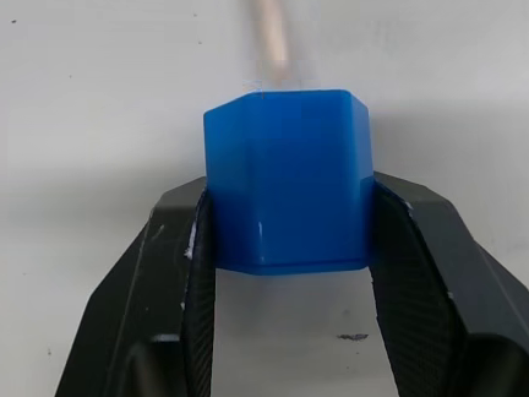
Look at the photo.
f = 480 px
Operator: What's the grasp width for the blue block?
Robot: Roughly 31 mm.
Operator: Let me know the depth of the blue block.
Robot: 81 mm or so.
